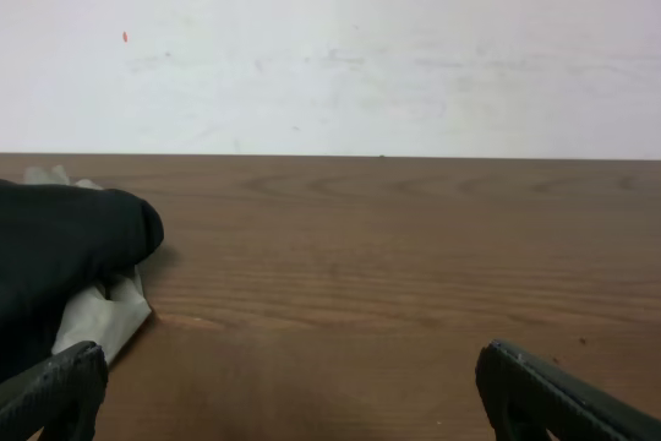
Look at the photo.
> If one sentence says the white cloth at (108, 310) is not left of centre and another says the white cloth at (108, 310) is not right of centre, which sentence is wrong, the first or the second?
The first
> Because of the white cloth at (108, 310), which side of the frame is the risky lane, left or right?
Left
